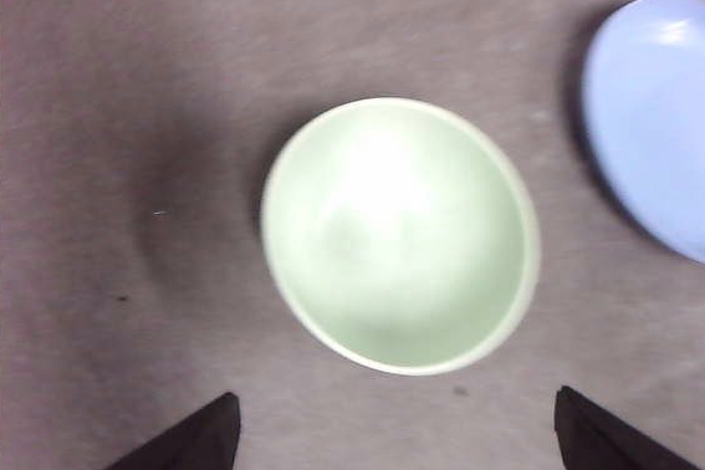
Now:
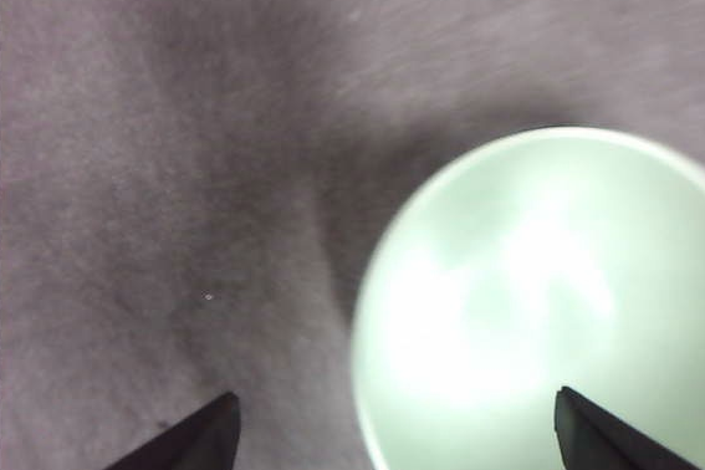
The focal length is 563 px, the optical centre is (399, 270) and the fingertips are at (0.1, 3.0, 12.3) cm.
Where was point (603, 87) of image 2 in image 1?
[431, 97]
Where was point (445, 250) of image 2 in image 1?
[319, 182]
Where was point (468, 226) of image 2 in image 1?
[332, 168]
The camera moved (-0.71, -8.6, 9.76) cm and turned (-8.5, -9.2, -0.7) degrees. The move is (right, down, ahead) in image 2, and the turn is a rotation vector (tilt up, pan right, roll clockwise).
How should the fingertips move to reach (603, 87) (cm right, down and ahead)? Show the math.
Match in image 1: (431, 97)
Lens distortion: small
Corrected for the turn = (431, 97) rotated by (8.5, 9.2, 0.7) degrees = (531, -4)
Shift in y = -4 - 87 = -91 px
Pixels from centre = -4 - 270 = -274 px
Depth = (focal length × move down - pixels from centre × move ahead) / shift = (563 × (-8.6) - (-274) × 9.76) / (-91) = (-4841.8 - (-2674.24)) / (-91) = -2167.56 / (-91) = 23.8 cm
Right of the camera = (x - centre x) × depth / focal length = (603 - 399) × 23.8 / 563 = 8.6 cm
Down from the camera = (y - centre y) × depth / focal length = (87 - 270) × 23.8 / 563 = -7.7 cm
Offset = (right, down, depth) - fingertips = (8.6, -7.7, 23.8) - (0.1, 3.0, 12.3) = (8.5, -10.7, 11.5) cm
Between the fingers? no
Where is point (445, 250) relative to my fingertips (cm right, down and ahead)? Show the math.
Match in image 1: (319, 182)
Lens distortion: small
Corrected for the turn = (319, 182) rotated by (8.5, 9.2, 0.7) degrees = (411, 94)
Shift in y = 94 - 250 = -156 px
Pixels from centre = 94 - 270 = -176 px
Depth = (focal length × move down - pixels from centre × move ahead) / shift = (563 × (-8.6) - (-176) × 9.76) / (-156) = (-4841.8 - (-1717.76)) / (-156) = -3124.04 / (-156) = 20.0 cm
Right of the camera = (x - centre x) × depth / focal length = (445 - 399) × 20.0 / 563 = 1.6 cm
Down from the camera = (y - centre y) × depth / focal length = (250 - 270) × 20.0 / 563 = -0.7 cm
Offset = (right, down, depth) - fingertips = (1.6, -0.7, 20.0) - (0.1, 3.0, 12.3) = (1.5, -3.7, 7.7) cm
Between the fingers? no
